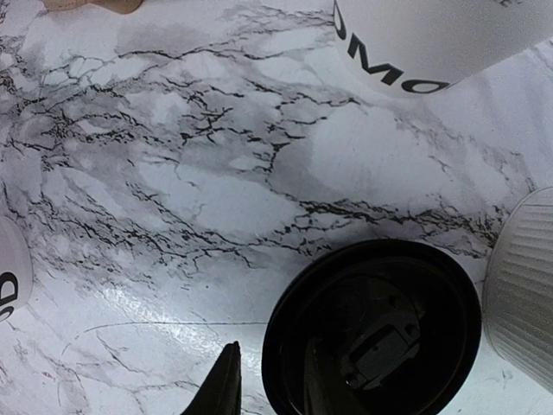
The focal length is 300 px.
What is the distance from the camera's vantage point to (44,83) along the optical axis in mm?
133

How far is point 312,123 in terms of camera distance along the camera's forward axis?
4.92 inches

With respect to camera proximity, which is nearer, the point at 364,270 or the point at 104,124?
the point at 364,270

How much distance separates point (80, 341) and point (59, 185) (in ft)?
0.284

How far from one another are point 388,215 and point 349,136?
0.126ft

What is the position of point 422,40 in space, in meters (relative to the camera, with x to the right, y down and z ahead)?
(0.044, -0.047, 0.069)

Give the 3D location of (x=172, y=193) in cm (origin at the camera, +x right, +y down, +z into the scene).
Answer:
(-4.3, -0.5, 12.8)

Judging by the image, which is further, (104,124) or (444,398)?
(104,124)

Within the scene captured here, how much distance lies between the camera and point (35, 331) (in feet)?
0.439

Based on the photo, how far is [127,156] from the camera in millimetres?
129

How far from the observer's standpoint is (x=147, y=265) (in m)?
0.129

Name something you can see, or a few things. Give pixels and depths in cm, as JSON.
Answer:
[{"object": "lid", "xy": [372, 332], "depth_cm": 10.5}]

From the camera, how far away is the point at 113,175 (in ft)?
0.426

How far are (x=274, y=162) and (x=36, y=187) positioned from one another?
5.26 inches

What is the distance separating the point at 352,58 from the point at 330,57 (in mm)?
18

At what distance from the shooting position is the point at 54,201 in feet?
0.433

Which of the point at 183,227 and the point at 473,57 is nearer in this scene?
the point at 473,57

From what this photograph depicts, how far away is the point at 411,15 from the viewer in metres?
0.061
